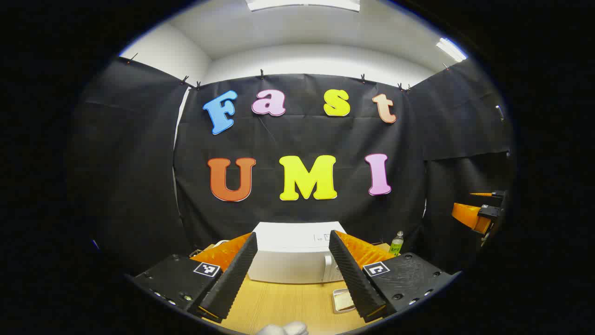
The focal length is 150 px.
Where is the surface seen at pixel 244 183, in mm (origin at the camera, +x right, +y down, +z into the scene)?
(-294, 83, 799)

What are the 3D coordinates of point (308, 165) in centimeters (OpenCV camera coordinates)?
(7.1, -3.1, 83.3)

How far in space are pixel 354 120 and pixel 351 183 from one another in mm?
445

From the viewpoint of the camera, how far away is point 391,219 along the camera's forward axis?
30.21 inches

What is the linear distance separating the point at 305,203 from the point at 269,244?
416mm

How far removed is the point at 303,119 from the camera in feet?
2.745

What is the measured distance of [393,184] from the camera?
2.625 feet

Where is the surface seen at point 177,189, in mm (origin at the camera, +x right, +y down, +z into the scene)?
(-746, 135, 706)

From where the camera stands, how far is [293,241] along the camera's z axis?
1.508ft

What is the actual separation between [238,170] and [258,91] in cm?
59.2

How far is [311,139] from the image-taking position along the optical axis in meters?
0.835

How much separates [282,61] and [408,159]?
125.0cm

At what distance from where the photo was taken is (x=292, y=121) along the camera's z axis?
83.3cm

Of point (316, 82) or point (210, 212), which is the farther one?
point (316, 82)

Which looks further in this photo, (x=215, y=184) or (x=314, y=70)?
(x=314, y=70)

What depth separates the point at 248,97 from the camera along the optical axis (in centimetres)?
82.8

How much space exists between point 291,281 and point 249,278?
0.167 m

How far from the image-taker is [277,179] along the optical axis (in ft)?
2.696

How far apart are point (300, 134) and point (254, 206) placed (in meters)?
0.537

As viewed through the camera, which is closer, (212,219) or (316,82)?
(212,219)

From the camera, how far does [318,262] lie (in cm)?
40.9
